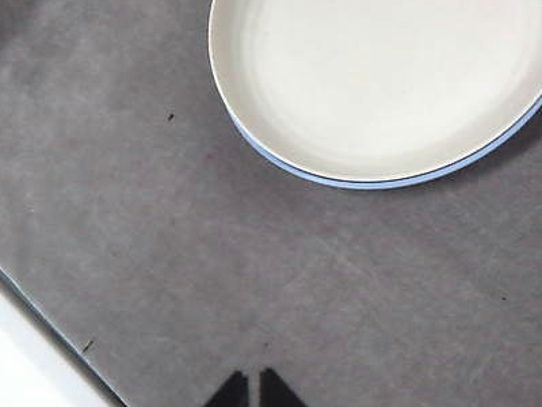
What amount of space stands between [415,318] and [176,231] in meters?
0.153

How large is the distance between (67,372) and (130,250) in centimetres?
8.4

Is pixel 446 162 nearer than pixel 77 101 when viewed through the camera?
Yes

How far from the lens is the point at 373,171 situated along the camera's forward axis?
1.114 feet

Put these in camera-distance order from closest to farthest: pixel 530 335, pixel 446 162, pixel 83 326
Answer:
pixel 530 335 < pixel 446 162 < pixel 83 326

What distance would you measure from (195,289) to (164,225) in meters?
0.049

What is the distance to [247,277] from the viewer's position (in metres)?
0.356

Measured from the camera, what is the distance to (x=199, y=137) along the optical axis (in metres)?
0.399

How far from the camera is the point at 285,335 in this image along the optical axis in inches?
13.28

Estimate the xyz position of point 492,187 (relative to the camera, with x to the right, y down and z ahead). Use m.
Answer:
(0.118, -0.008, 0.333)

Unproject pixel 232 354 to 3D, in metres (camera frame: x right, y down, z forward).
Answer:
(-0.022, 0.086, 0.342)

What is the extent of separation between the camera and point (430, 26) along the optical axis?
1.209 feet

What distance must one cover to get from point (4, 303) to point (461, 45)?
1.064ft

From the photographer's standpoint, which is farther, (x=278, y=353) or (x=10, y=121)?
(x=10, y=121)

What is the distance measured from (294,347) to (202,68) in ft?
0.653

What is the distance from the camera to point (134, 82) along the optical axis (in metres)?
0.429

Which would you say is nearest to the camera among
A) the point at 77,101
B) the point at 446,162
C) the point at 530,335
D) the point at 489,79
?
the point at 530,335

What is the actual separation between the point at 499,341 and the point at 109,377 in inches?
8.64

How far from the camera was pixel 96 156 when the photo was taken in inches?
16.39

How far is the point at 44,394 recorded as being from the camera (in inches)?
14.24

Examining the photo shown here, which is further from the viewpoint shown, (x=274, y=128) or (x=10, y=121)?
(x=10, y=121)

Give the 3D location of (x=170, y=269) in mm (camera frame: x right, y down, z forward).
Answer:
(-62, 40, 371)

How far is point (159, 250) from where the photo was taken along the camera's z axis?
378 millimetres
